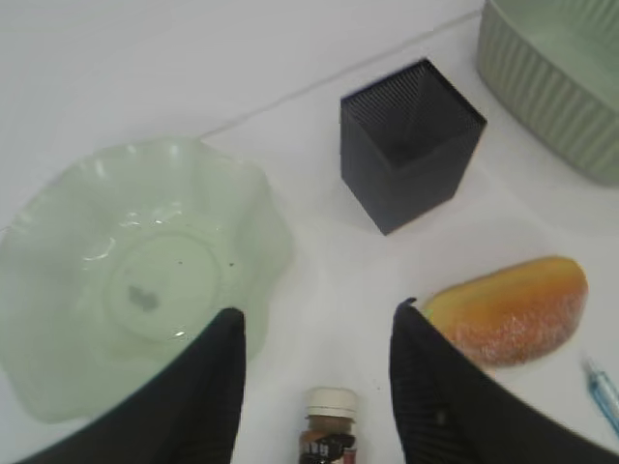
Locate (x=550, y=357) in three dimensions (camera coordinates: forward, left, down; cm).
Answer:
(34.3, -17.2, 10.1)

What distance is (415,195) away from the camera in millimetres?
352

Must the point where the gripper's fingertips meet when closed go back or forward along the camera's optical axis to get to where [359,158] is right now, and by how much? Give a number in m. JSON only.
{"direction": "forward", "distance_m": 0.226}

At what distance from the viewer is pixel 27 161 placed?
45.4 cm

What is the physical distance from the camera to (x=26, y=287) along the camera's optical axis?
353 millimetres

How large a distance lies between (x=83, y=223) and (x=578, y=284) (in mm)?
369

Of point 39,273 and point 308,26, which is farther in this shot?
point 308,26

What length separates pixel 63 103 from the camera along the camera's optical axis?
1.586 ft

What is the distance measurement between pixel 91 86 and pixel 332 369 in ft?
1.218

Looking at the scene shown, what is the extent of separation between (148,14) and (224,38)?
9.8 centimetres

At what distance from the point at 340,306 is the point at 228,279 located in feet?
0.306

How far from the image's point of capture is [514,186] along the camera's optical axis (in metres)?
0.406

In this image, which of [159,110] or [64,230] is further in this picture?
[159,110]

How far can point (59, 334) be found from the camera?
1.162ft

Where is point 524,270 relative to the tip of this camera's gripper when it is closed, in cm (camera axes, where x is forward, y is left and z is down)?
(19.7, -14.0, 0.4)

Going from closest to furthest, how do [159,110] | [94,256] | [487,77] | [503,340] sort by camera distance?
[503,340] < [94,256] < [487,77] < [159,110]

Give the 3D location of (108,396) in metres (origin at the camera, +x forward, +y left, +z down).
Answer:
(0.335, 0.140, 0.126)

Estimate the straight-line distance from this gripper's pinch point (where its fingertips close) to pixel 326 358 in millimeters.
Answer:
245

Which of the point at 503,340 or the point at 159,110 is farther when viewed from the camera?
the point at 159,110

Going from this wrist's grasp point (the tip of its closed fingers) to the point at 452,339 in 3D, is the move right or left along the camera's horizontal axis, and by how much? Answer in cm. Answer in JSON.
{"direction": "right", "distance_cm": 9.0}

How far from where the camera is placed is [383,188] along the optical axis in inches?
13.16

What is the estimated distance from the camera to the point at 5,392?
14.20 inches

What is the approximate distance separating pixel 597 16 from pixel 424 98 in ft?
0.790

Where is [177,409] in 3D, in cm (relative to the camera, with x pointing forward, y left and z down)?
(7.5, 2.1, 3.0)

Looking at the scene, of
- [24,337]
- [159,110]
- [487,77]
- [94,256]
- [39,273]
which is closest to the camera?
[24,337]

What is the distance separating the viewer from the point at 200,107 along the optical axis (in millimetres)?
469

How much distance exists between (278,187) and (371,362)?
0.169 meters
